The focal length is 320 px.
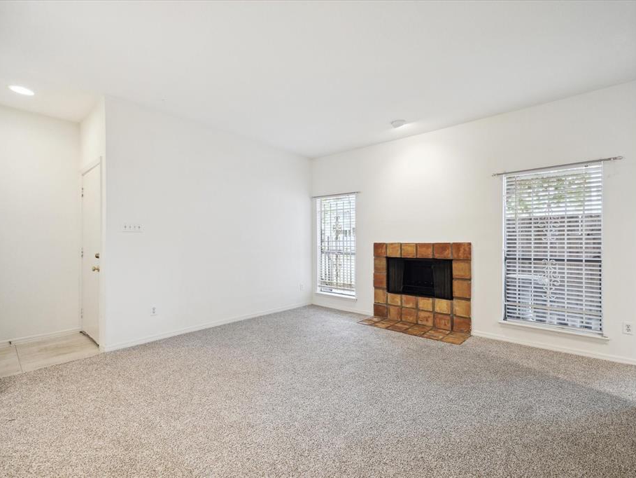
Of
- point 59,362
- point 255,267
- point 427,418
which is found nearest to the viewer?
point 427,418

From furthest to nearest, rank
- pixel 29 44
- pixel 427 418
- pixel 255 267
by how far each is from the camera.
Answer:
pixel 255 267
pixel 29 44
pixel 427 418

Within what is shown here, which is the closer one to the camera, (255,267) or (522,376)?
(522,376)

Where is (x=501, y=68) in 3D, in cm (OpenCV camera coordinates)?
(161, -150, 284)

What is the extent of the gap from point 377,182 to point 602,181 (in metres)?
2.64

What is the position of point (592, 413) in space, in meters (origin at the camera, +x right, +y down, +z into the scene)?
(1.86, 1.18, 2.18)

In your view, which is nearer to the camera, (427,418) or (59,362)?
(427,418)

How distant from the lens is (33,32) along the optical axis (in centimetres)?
237

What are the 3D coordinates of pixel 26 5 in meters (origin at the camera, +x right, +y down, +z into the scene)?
(-1.89, -1.51, 2.09)

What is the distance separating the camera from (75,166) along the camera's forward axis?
4.20m

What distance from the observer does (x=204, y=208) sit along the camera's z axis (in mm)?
4334

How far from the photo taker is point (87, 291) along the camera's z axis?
13.1 feet

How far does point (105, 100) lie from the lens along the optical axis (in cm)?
342

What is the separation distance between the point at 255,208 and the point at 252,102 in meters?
1.75

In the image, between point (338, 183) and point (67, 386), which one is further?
point (338, 183)

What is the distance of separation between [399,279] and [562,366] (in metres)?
2.19

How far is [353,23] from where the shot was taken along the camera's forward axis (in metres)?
2.27

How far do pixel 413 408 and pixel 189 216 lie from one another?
3.35 m

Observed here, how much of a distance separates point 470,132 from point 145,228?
4121mm

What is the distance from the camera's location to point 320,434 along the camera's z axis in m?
1.95

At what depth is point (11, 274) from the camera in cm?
374

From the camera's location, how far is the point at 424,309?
174 inches

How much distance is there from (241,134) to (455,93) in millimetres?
2856
